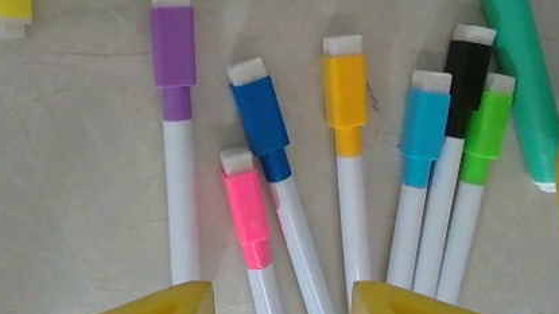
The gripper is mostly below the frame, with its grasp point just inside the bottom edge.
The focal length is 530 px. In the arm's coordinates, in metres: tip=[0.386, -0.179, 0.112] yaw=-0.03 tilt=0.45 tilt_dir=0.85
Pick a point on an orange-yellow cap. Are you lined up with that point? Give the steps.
Orange-yellow cap: pixel (344, 99)
Spot straight below the gripper: (203, 185)
Gap right in the picture ~ 0.046 m
Gap up in the picture ~ 0.028 m
Picture right, in the arm's axes = (cos(yaw), sin(yaw)) = (cos(-0.03), sin(-0.03)) = (1.000, -0.030)
Picture up, in the arm's axes = (-sin(yaw), cos(yaw)) = (0.030, 1.000)
Move = gap right * picture right + gap up * picture up = 0.046 * (1.000, -0.030) + 0.028 * (0.030, 1.000) = (0.047, 0.027) m
Target = tip + move = (0.386, -0.179) + (0.047, 0.027) = (0.433, -0.152) m
Length of the move = sqrt(0.047**2 + 0.027**2) = 0.054 m
Lined up (within 0.02 m)? 0.054 >= 0.02, so no
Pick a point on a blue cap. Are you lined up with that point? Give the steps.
Blue cap: pixel (261, 123)
Spot straight below the gripper: (203, 185)
Gap right in the picture ~ 0.018 m
Gap up in the picture ~ 0.022 m
Picture right, in the arm's axes = (cos(yaw), sin(yaw)) = (cos(-0.03), sin(-0.03)) = (1.000, -0.030)
Picture up, in the arm's axes = (-sin(yaw), cos(yaw)) = (0.030, 1.000)
Move = gap right * picture right + gap up * picture up = 0.018 * (1.000, -0.030) + 0.022 * (0.030, 1.000) = (0.019, 0.021) m
Target = tip + move = (0.386, -0.179) + (0.019, 0.021) = (0.405, -0.158) m
Length of the move = sqrt(0.019**2 + 0.021**2) = 0.028 m
Lined up (within 0.02 m)? 0.028 >= 0.02, so no
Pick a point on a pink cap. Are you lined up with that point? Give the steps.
Pink cap: pixel (244, 213)
Spot straight below the gripper: (203, 185)
Gap right in the picture ~ 0.011 m
Gap up in the picture ~ -0.008 m
Picture right, in the arm's axes = (cos(yaw), sin(yaw)) = (cos(-0.03), sin(-0.03)) = (1.000, -0.030)
Picture up, in the arm's axes = (-sin(yaw), cos(yaw)) = (0.030, 1.000)
Move = gap right * picture right + gap up * picture up = 0.011 * (1.000, -0.030) + (-0.008) * (0.030, 1.000) = (0.011, -0.008) m
Target = tip + move = (0.386, -0.179) + (0.011, -0.008) = (0.397, -0.187) m
Length of the move = sqrt(0.011**2 + (-0.008)**2) = 0.014 m
Lined up (within 0.02 m)? 0.014 < 0.02, so yes
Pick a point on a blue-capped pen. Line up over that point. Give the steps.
Blue-capped pen: pixel (303, 274)
Spot straight below the gripper: (203, 185)
Gap right in the picture ~ 0.033 m
Gap up in the picture ~ -0.033 m
Picture right, in the arm's axes = (cos(yaw), sin(yaw)) = (cos(-0.03), sin(-0.03)) = (1.000, -0.030)
Picture up, in the arm's axes = (-sin(yaw), cos(yaw)) = (0.030, 1.000)
Move = gap right * picture right + gap up * picture up = 0.033 * (1.000, -0.030) + (-0.033) * (0.030, 1.000) = (0.032, -0.034) m
Target = tip + move = (0.386, -0.179) + (0.032, -0.034) = (0.418, -0.213) m
Length of the move = sqrt(0.032**2 + (-0.034)**2) = 0.047 m
Lined up to begin with (within 0.02 m)? 0.047 >= 0.02, so no
